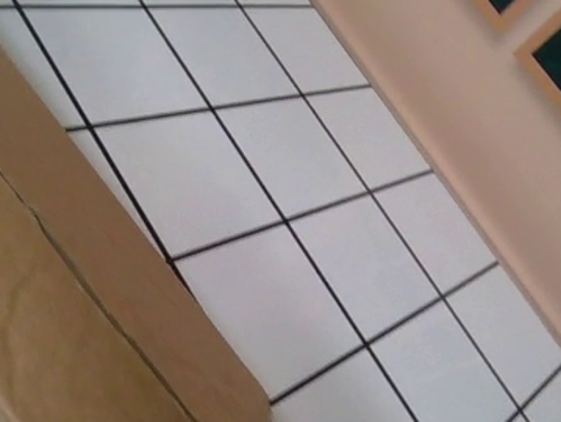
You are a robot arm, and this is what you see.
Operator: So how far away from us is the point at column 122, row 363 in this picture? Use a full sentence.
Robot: The point at column 122, row 363 sits 5.2 inches from the camera.
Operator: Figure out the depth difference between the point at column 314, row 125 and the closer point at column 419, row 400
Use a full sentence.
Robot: Relative to the camera, the point at column 314, row 125 is deeper than the point at column 419, row 400 by 4.4 inches.
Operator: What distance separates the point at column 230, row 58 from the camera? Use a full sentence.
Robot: Judging by eye, the point at column 230, row 58 is 19.6 inches from the camera.
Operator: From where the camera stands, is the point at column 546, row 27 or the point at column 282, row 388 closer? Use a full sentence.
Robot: The nearer to the camera, of the point at column 546, row 27 and the point at column 282, row 388, is the point at column 282, row 388.
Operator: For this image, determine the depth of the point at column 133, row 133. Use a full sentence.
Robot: Along the camera's viewing axis, the point at column 133, row 133 is 15.7 inches out.
